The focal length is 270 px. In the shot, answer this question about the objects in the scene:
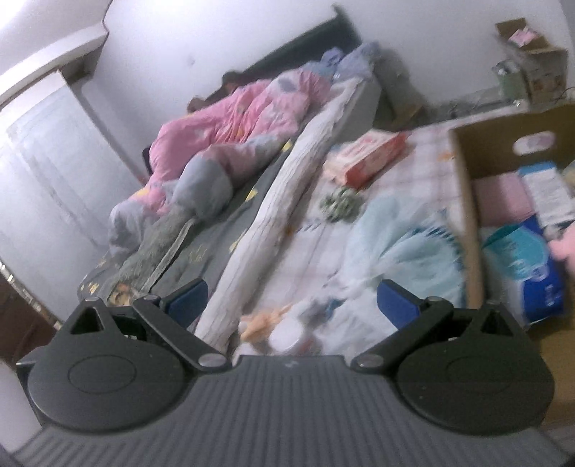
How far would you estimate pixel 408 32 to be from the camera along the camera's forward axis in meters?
1.362

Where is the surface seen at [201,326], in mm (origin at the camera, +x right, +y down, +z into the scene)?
(-156, 176, 405)

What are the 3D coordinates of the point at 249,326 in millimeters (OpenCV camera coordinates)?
(-67, 157, 375)

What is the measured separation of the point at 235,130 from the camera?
120.2 centimetres

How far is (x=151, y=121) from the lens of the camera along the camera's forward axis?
2988mm

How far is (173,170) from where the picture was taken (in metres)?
1.104

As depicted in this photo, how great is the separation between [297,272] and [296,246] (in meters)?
0.069

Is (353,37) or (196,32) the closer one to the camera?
(353,37)

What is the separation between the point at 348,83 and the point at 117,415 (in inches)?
56.84

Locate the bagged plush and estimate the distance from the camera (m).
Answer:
[403,244], 0.253 m

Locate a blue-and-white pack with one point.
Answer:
(528, 277)

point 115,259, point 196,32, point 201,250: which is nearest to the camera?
point 201,250

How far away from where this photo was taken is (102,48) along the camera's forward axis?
92.65 inches

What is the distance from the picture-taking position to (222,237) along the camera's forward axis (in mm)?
644

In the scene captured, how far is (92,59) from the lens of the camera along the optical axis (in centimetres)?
252.9

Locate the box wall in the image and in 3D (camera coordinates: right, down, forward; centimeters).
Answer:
[465, 201], at (17.2, -2.0, 23.1)

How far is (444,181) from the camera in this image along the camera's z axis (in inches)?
16.88

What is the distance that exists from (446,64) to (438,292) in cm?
189.0

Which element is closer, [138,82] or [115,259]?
[115,259]

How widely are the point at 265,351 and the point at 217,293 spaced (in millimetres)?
139
